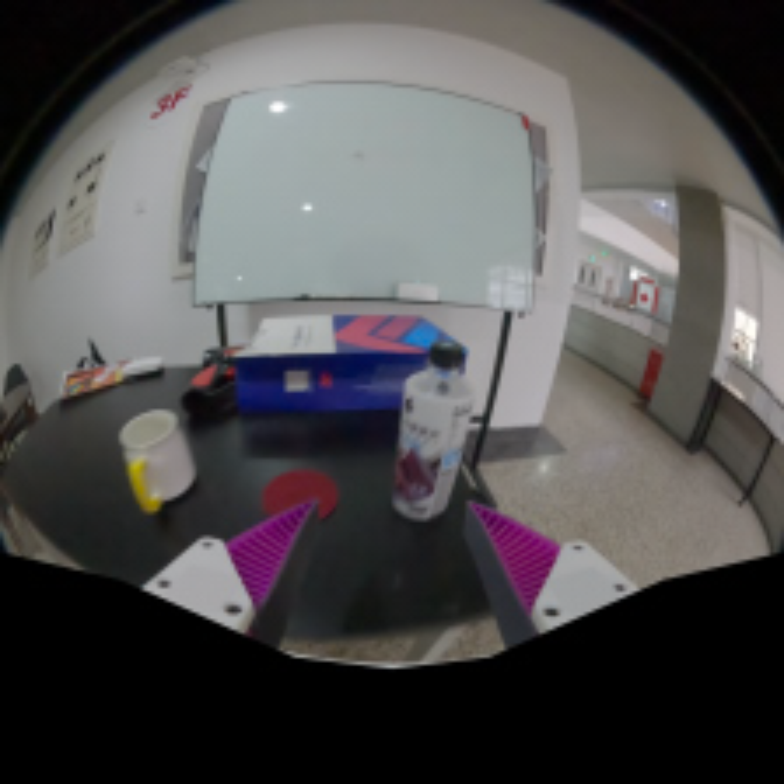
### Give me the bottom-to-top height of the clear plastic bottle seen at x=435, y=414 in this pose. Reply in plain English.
Its top is 0.188 m up.

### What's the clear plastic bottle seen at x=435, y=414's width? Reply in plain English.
Around 0.059 m across.

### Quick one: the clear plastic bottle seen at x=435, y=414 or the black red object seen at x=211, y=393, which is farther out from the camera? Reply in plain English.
That would be the black red object.

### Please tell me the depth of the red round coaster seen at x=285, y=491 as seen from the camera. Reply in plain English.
It's 0.337 m away.

